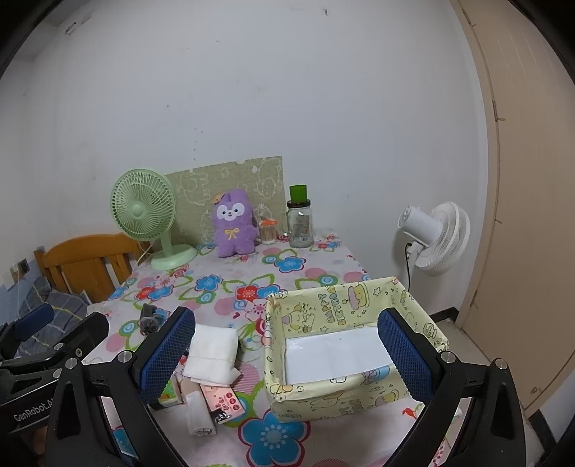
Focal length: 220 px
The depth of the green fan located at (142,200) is 0.500 m.
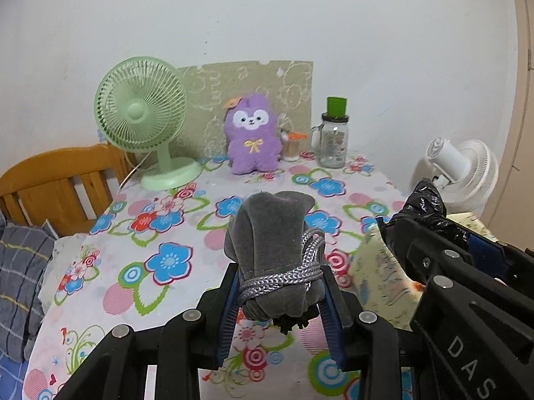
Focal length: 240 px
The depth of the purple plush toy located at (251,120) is 0.587 m.
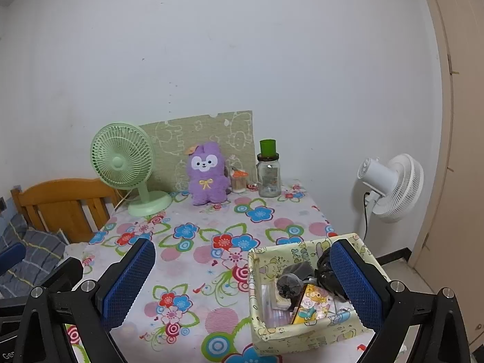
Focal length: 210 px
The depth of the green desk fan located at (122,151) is 0.541 m.
